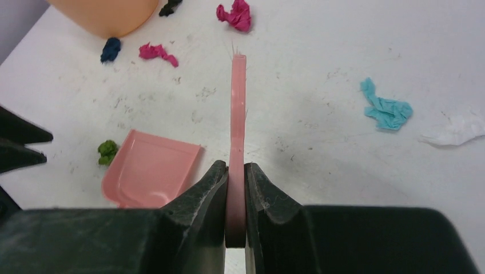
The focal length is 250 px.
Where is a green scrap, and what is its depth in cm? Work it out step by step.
Position in the image: (108, 148)
Endpoints: (99, 164), (112, 141)
Size in pixels = sqrt((112 - 99)**2 + (164 - 141)**2) = 26 px
True size ~ 4.5 cm
Distance = focal length * true size / size in pixels = 250 * 4.5 / 26 = 43.3 cm
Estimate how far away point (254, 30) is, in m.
0.456
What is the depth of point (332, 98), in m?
0.372
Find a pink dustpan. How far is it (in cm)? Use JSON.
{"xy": [147, 177], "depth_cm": 40.9}
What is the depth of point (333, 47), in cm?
40.1
